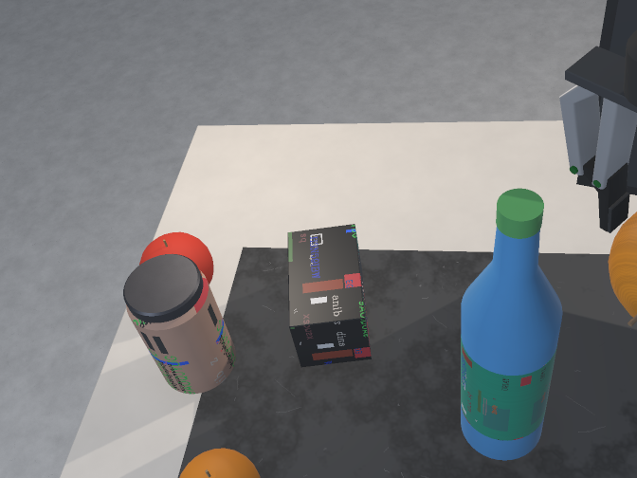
Prompt: Is the distance from the camera to the box located at (327, 296) greater than the distance to the bottle located at (509, 336)? Write 1 for yes and 0 for no.
Response: 1

Prompt: How far from the camera would you say pixel (116, 350) is (cm)?
Response: 82.1 cm

Prompt: Say the depth of the jar located at (180, 322). I need it in cm.
Response: 67.5 cm

Prompt: what depth is pixel (186, 470) at
I need it in cm.
Response: 64.2 cm

Prompt: Now find how far the jar located at (180, 322) is from the box located at (327, 296). I need it in cm.
Response: 15.0 cm

Prompt: Now determine: pixel (216, 161) or pixel (465, 373), which is farther from the camera?
Response: pixel (216, 161)

